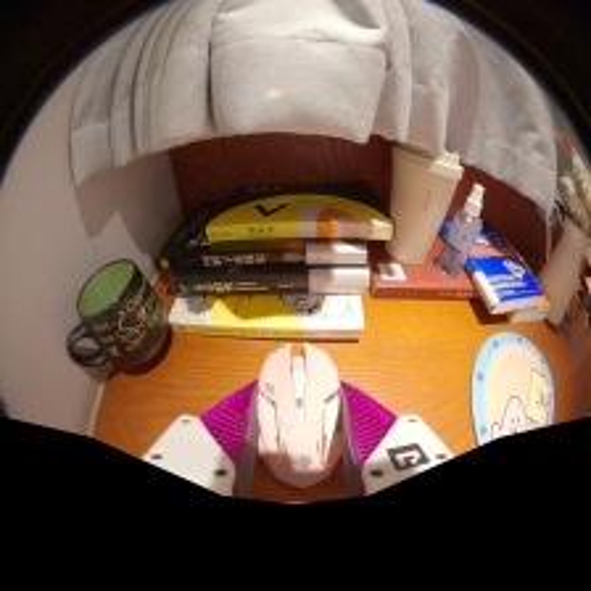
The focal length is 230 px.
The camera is 20.3 cm above the table.
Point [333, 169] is 11.2 cm above the table.
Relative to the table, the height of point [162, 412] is 0.0 cm.
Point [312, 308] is 2.7 cm above the table.
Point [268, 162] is 12.4 cm above the table.
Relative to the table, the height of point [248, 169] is 11.4 cm.
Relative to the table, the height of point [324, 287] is 4.1 cm.
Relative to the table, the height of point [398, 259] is 2.6 cm.
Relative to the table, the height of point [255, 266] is 5.6 cm.
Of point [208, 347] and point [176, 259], point [208, 347] is lower.
